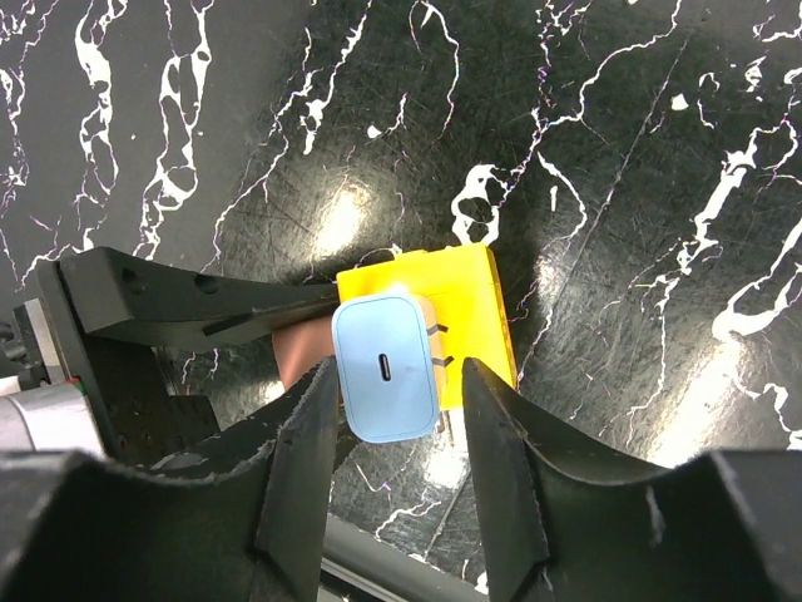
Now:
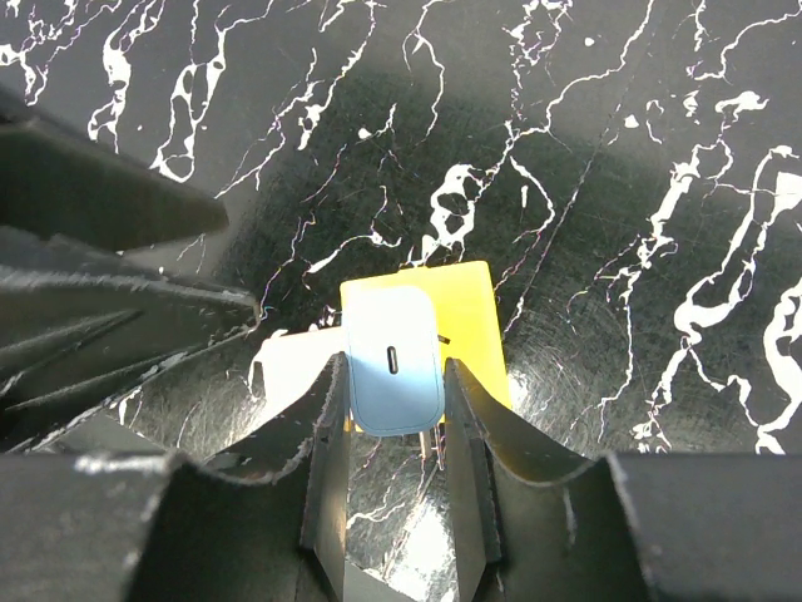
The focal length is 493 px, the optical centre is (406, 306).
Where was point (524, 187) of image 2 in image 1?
[553, 188]
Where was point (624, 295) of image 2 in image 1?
[660, 304]
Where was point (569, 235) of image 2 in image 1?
[602, 240]
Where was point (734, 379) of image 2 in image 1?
[771, 387]
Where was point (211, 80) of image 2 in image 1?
[198, 76]
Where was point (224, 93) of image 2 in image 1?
[215, 90]
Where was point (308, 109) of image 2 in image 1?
[309, 106]
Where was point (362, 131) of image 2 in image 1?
[371, 129]
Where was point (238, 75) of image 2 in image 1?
[227, 68]
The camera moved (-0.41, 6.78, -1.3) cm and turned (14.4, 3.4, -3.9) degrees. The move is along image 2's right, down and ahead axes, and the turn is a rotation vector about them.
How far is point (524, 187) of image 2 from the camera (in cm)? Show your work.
Match in image 1: (553, 188)
Lens distortion: small
With the camera's turn undone = (553, 188) rotated by (-14.4, -3.4, 3.9) degrees = (522, 324)
Disparity in y = 324 - 187 = 137 px
Pixels from centre = 324 - 306 = 18 px
Depth = (focal length * move down - pixels from centre * move ahead) / disparity = (493 * 6.78 - 18 * (-1.3)) / 137 = (3342.54 - (-23.4)) / 137 = 3365.94 / 137 = 24.6 cm
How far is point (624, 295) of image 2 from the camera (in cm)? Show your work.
Match in image 1: (660, 304)
Lens distortion: small
With the camera's turn undone = (660, 304) rotated by (-14.4, -3.4, 3.9) degrees = (627, 445)
Disparity in y = 445 - 295 = 150 px
Pixels from centre = 445 - 306 = 139 px
Depth = (focal length * move down - pixels from centre * move ahead) / disparity = (493 * 6.78 - 139 * (-1.3)) / 150 = (3342.54 - (-180.7)) / 150 = 3523.24 / 150 = 23.5 cm
